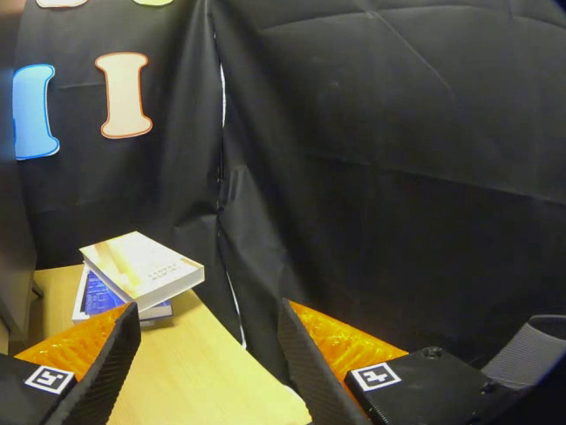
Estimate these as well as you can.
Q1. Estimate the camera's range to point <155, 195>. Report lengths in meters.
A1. approximately 0.852 meters

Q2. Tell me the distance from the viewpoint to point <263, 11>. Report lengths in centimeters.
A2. approximately 60.8 centimeters

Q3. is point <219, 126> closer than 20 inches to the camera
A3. no

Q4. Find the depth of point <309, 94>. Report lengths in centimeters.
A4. approximately 61.9 centimeters

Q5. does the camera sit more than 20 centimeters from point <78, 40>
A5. yes

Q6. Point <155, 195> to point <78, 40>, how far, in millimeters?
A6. approximately 644 millimeters

